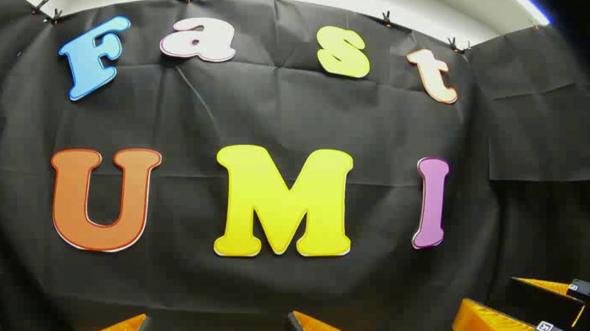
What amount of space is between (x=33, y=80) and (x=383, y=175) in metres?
1.15

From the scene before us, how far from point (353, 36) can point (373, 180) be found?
0.58 m

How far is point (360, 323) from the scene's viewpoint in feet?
2.13

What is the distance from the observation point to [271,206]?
64.2 centimetres

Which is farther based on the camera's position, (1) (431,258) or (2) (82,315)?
(1) (431,258)

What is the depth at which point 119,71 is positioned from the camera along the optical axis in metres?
0.62

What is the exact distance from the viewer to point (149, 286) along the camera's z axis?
51.7cm

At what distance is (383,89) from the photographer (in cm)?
83.6

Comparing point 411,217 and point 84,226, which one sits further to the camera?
point 411,217

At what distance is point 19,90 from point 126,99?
450 mm

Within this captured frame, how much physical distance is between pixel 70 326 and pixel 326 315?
729 millimetres

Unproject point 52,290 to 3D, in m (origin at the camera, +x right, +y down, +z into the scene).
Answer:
(-0.631, 0.362, 0.425)

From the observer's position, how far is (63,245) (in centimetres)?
47.3

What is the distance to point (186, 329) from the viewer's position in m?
0.52

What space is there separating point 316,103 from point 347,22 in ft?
1.55

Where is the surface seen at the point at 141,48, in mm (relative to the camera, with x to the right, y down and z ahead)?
(-421, -425, 653)

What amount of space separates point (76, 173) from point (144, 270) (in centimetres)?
34.2

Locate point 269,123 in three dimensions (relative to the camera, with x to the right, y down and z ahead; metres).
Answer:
(-0.060, -0.125, 0.694)

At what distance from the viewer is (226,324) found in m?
0.55

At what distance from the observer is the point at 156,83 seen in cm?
64.1

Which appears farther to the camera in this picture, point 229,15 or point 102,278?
point 229,15
